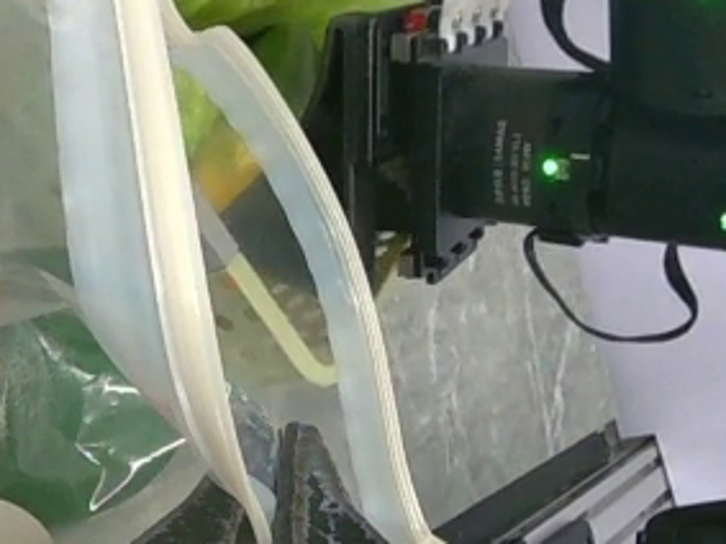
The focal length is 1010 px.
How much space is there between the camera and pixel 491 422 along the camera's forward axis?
2.105 feet

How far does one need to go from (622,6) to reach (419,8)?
74 mm

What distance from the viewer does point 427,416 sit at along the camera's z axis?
1.900 feet

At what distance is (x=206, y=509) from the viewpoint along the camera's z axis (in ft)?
0.37

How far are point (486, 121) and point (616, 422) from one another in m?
0.52

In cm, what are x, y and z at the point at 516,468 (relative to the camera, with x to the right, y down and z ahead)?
(10.0, 12.9, 65.6)

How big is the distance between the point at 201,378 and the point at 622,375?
784mm

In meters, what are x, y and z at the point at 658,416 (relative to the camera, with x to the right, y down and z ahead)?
(0.252, 0.124, 0.861)

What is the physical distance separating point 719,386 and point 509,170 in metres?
0.56

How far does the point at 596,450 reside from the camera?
0.77 meters

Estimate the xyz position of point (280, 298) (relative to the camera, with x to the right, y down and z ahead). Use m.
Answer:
(-0.033, 0.011, 0.401)

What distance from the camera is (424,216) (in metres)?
0.36

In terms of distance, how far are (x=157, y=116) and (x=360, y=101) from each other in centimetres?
20.8

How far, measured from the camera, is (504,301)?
0.70 m

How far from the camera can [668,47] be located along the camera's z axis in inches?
11.62

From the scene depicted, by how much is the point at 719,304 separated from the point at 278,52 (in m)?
0.52

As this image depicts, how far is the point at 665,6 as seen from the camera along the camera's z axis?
0.29m

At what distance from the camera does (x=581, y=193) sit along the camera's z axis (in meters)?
0.34
